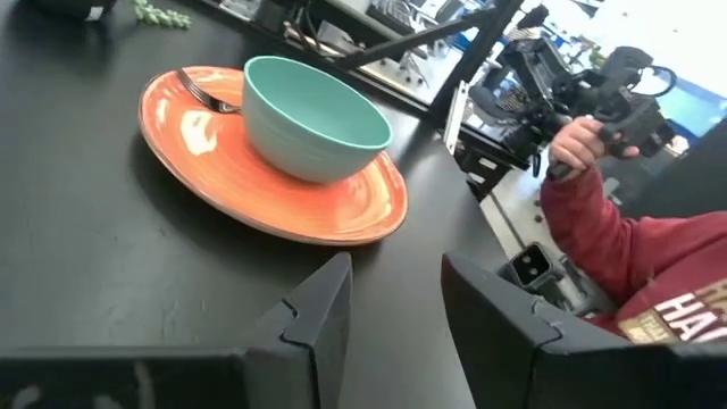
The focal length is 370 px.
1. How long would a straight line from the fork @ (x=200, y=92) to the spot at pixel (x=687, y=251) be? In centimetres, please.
84.1 cm
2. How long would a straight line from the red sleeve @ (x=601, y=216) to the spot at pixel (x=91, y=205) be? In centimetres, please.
82.2 cm
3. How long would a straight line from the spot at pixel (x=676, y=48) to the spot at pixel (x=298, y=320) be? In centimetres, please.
560.5 cm
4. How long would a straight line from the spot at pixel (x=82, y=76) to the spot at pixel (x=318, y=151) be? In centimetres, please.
23.0 cm
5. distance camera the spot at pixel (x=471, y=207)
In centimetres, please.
52.8 cm
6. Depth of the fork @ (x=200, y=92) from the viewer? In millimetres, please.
363 mm
